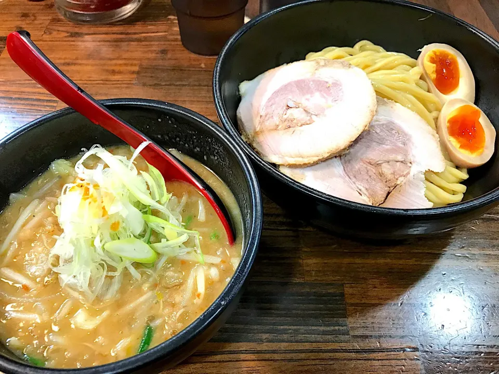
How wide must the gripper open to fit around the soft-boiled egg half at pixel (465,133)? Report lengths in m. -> 0.048 m
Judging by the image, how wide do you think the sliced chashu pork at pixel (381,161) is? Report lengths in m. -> 0.086 m
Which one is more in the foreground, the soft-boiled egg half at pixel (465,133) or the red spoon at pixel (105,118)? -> The red spoon
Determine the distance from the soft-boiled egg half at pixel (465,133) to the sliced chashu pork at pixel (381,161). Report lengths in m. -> 0.069 m
